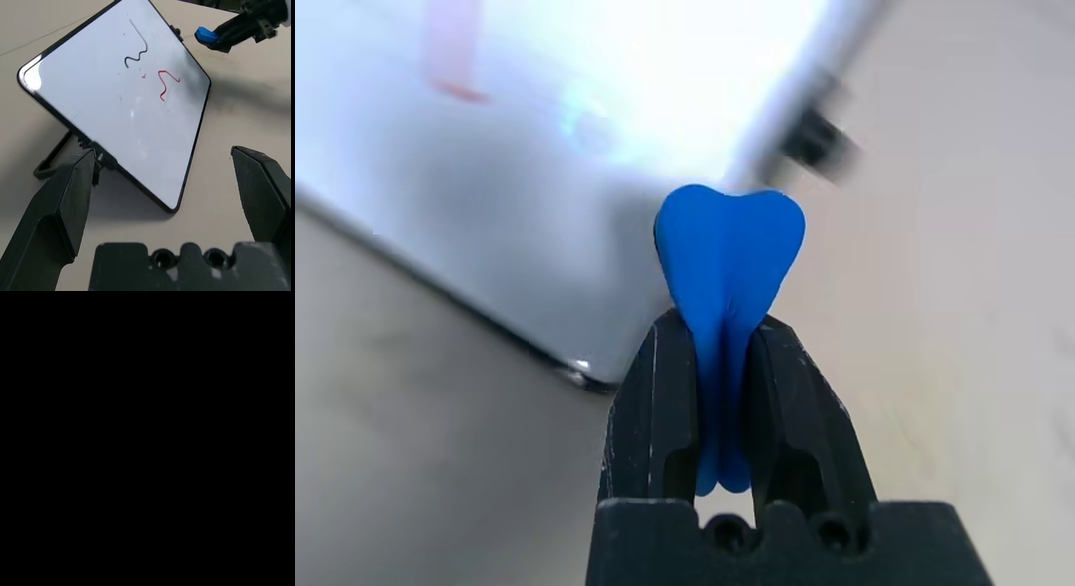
Input: quick q: the blue eraser at 727,261 under 20 cm from the cam? (Y/N)
Output: Y
Input: quick q: pixel 836,501 under 4 cm from the cam? (Y/N)
Output: N
Input: quick q: pixel 900,566 under 3 cm from the cam? (Y/N)
Output: N
Input: quick q: pixel 736,390 under 5.6 cm from the cam? (Y/N)
Output: N
Input: quick q: pixel 673,510 under 10 cm from the cam? (Y/N)
Output: Y
